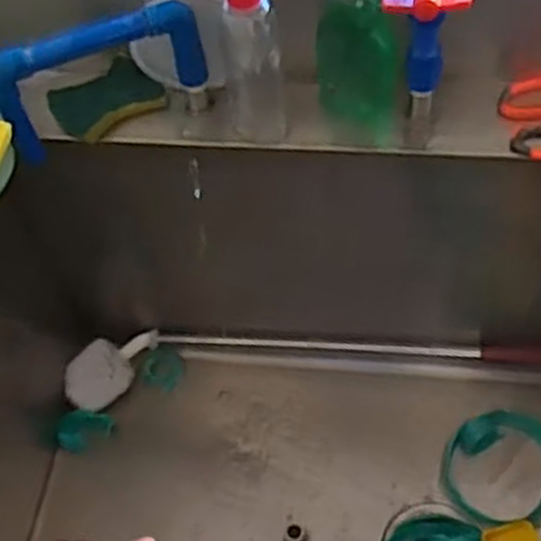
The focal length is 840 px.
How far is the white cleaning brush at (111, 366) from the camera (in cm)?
101.8
